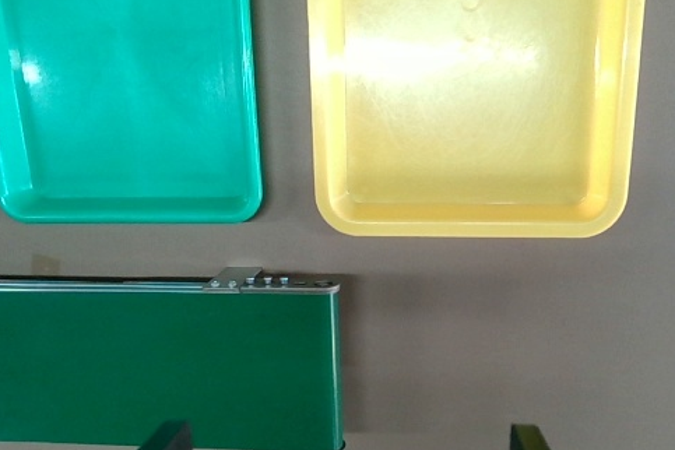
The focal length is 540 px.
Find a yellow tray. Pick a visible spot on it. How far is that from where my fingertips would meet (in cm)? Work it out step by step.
Where the fingertips would meet: pixel (356, 438), depth ≈ 16.4 cm
Yellow tray: pixel (477, 28), depth ≈ 45.2 cm
Forward = object depth - fingertip depth = 45.2 - 16.4 = 28.8 cm
Right of the fingertips ≈ 8.2 cm
Down from the fingertips ≈ -23.8 cm
Distance = √(forward² + right² + down²) = √(28.8² + 8.2² + (-23.8)²) = 38.3 cm
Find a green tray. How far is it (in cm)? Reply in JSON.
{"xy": [106, 18], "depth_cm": 47.3}
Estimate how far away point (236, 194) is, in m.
0.500
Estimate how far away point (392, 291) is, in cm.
51.3
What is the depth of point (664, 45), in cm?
44.4
